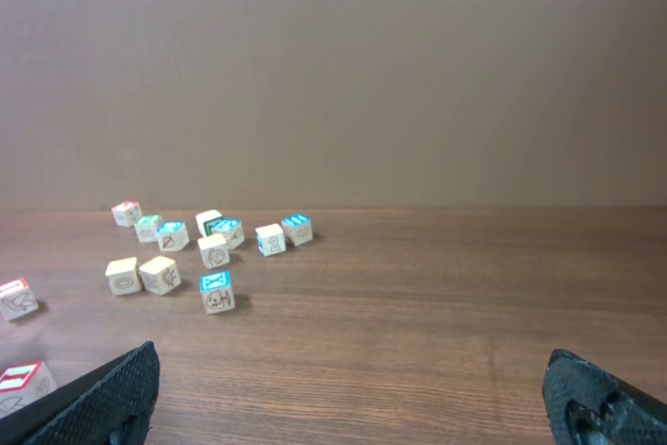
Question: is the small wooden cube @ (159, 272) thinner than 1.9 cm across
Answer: No

